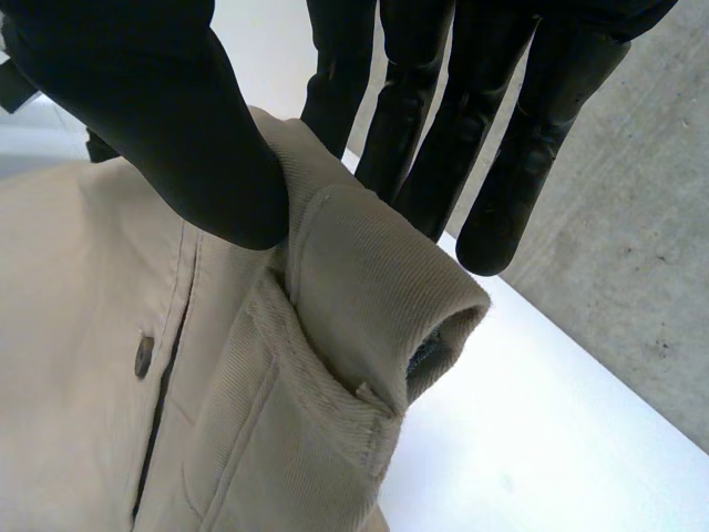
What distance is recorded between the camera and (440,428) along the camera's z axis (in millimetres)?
402

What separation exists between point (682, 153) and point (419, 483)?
524 millimetres

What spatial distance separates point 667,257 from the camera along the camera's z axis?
57.2cm

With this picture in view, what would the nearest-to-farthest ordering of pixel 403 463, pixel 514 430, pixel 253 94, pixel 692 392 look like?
1. pixel 403 463
2. pixel 514 430
3. pixel 692 392
4. pixel 253 94

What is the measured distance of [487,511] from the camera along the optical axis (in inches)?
13.85

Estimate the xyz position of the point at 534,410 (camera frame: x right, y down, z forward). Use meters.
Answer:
(0.204, 0.164, 0.481)

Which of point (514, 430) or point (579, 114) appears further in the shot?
point (579, 114)

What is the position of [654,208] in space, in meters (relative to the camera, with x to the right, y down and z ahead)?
(0.405, -0.071, 0.576)

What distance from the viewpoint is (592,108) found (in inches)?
24.24

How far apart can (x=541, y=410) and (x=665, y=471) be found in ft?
0.53

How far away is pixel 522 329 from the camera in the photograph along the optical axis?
62.0cm

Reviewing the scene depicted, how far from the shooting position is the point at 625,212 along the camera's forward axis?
60.0 centimetres

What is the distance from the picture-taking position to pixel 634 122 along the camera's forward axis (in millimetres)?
582

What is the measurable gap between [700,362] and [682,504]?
0.19 metres

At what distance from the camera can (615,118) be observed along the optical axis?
596 mm

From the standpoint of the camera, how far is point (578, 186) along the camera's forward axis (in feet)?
2.10

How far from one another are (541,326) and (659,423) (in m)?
0.19

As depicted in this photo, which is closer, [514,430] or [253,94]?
[514,430]

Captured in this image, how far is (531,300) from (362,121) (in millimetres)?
498

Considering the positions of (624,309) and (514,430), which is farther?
(624,309)

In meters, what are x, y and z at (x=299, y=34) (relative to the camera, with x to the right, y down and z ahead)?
(-0.098, -0.440, 0.839)

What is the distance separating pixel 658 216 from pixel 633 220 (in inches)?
1.16

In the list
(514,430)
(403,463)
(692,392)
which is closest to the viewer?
(403,463)
